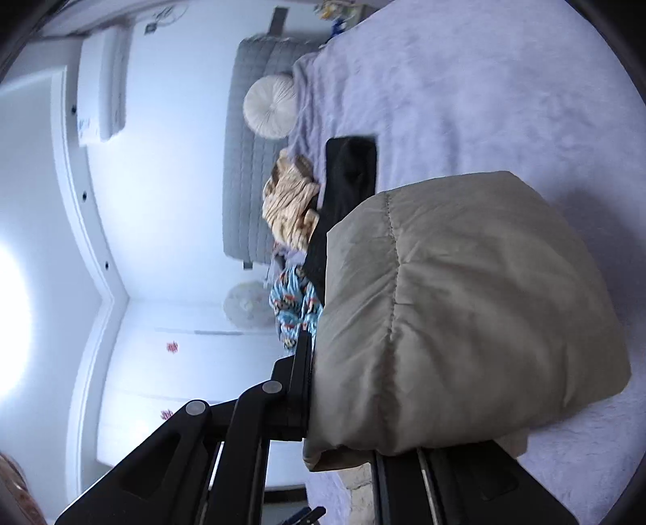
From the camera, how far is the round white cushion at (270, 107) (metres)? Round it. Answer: About 1.1 m
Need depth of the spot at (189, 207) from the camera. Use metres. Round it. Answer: About 1.7 m
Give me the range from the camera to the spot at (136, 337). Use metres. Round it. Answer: About 2.1 m
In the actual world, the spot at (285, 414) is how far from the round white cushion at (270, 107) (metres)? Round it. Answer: About 1.4 m
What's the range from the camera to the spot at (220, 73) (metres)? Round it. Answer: About 1.1 m
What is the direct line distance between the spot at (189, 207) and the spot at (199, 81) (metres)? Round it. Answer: About 1.0 m
